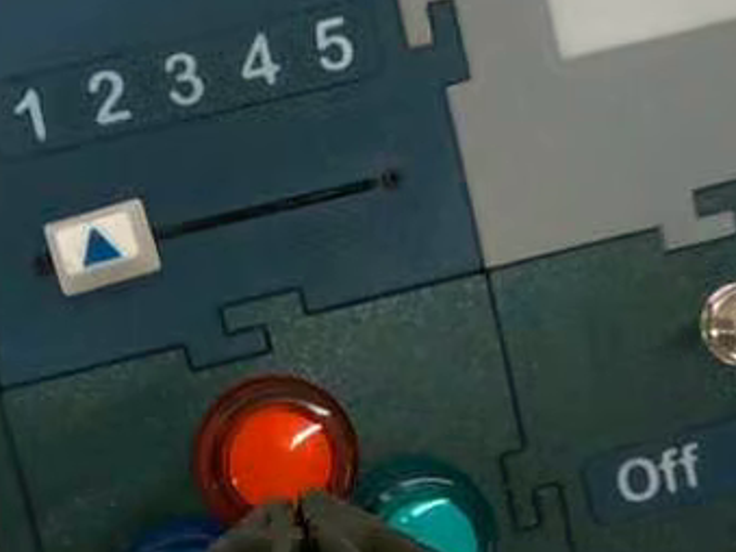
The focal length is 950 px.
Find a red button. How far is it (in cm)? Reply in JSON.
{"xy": [278, 446], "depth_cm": 18.0}
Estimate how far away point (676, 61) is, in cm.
18.9
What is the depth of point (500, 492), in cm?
19.2
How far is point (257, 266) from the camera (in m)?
0.185
